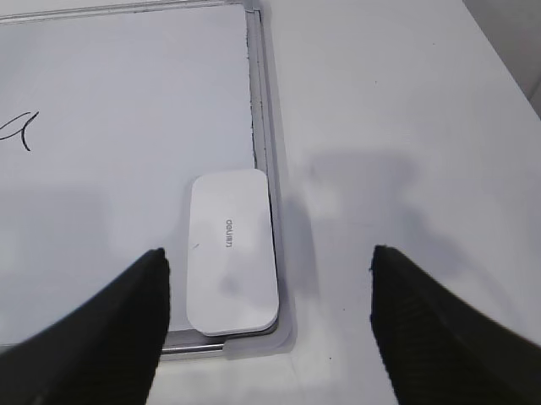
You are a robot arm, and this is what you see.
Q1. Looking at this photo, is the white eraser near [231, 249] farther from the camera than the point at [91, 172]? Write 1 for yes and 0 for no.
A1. 0

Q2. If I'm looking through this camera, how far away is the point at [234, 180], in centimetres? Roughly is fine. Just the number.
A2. 34

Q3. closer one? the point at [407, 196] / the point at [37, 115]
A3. point at [407, 196]

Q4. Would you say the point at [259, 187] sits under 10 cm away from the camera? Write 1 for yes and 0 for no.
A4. 0

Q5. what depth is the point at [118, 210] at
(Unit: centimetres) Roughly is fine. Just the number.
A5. 36

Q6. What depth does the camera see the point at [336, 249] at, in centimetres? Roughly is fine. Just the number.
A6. 33

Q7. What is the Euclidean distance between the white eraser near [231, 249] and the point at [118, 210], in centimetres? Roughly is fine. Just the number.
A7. 13

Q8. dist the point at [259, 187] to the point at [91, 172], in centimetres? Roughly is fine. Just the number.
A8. 17

